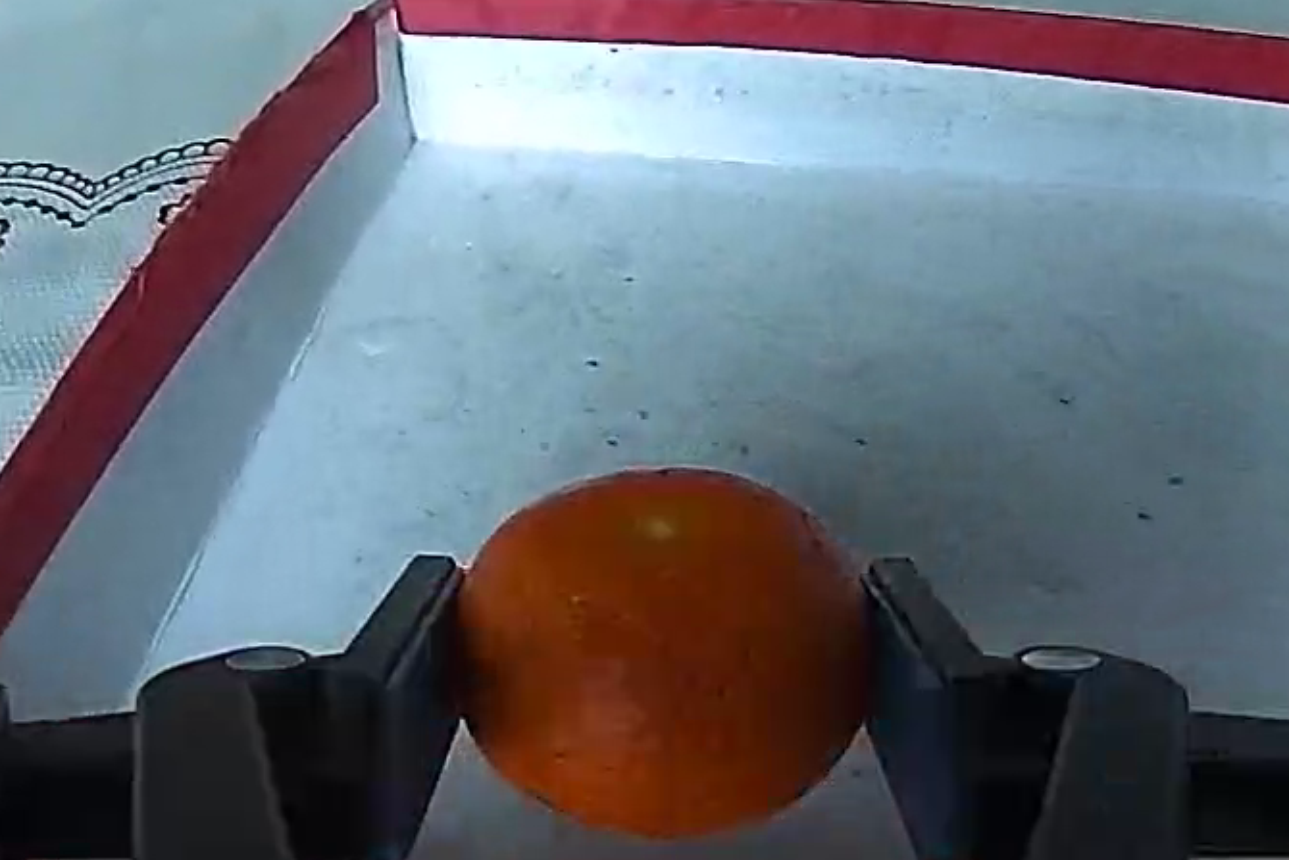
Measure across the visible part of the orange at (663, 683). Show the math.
True size ≈ 3.7 cm
Edge pixels: (663, 470), (663, 837)
Size in pixels = 837 - 470 = 367 px
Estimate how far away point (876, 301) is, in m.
0.247
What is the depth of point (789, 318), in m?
0.245
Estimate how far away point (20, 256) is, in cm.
26.7
